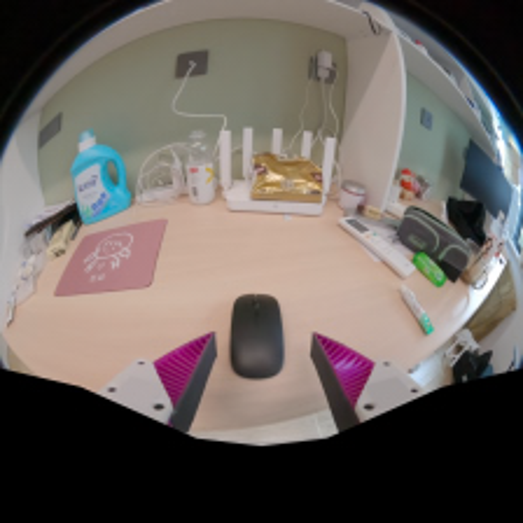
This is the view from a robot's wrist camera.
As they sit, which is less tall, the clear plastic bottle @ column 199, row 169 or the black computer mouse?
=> Of the clear plastic bottle @ column 199, row 169 and the black computer mouse, the black computer mouse is less tall.
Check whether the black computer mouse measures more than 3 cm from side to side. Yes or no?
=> Yes
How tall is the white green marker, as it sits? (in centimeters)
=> As it sits, the white green marker is 1.6 cm tall.
